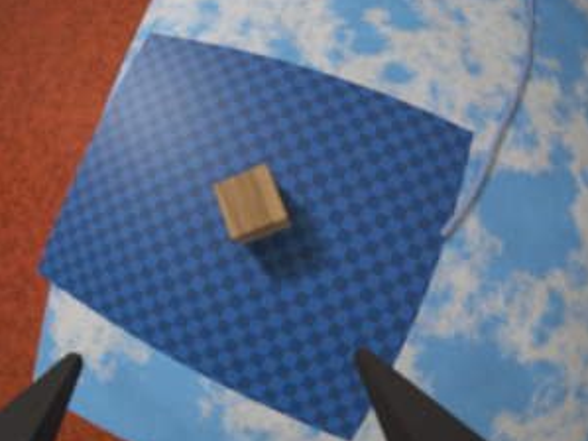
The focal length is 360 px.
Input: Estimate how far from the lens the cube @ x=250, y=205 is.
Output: 22.4 cm
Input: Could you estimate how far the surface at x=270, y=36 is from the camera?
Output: 28.6 cm
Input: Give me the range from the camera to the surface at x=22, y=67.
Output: 140.8 cm
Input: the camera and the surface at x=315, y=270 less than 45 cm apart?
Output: Yes
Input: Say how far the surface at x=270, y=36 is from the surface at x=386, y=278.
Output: 22.2 cm
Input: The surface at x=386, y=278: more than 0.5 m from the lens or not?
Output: No
